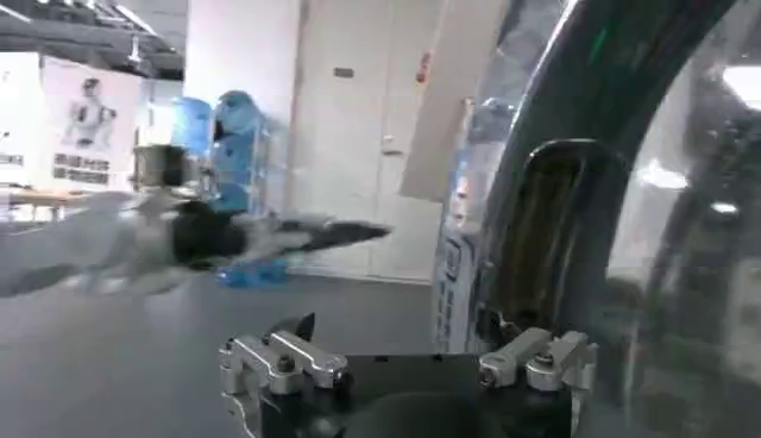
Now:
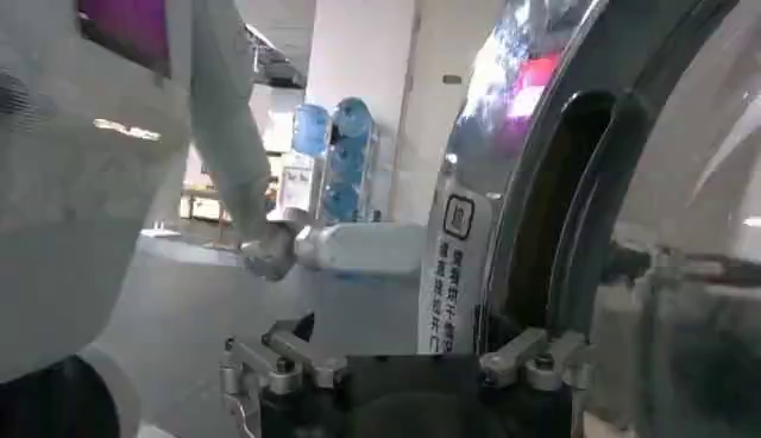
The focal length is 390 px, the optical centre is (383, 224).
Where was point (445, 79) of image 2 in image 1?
[336, 72]
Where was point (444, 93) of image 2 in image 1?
[336, 86]
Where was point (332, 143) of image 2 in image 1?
[216, 140]
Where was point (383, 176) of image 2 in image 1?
[276, 175]
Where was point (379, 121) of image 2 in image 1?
[268, 116]
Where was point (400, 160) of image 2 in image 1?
[294, 157]
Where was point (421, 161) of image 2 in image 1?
[318, 157]
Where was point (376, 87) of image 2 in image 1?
[262, 81]
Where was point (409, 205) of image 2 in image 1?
[308, 205]
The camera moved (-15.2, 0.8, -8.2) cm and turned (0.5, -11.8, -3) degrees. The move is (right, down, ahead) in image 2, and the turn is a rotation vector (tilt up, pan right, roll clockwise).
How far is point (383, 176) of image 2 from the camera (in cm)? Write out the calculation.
Match in image 1: (276, 175)
Lens distortion: small
With the camera's turn undone = (276, 175) rotated by (-0.5, 11.8, 3) degrees = (361, 177)
Parallax in x = 361 - 383 = -22 px
Pixels from centre = 361 - 383 = -22 px
Depth = (focal length * move right - pixels from centre * move ahead) / parallax = (390 * (-15.2) - (-22) * (-8.2)) / (-22) = (-5928 - 180.4) / (-22) = -6108.4 / (-22) = 277.7 cm
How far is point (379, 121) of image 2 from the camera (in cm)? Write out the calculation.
Match in image 1: (268, 116)
Lens distortion: small
With the camera's turn undone = (268, 116) rotated by (-0.5, 11.8, 3) degrees = (357, 120)
Parallax in x = 357 - 379 = -22 px
Pixels from centre = 357 - 383 = -26 px
Depth = (focal length * move right - pixels from centre * move ahead) / parallax = (390 * (-15.2) - (-26) * (-8.2)) / (-22) = (-5928 - 213.2) / (-22) = -6141.2 / (-22) = 279.1 cm
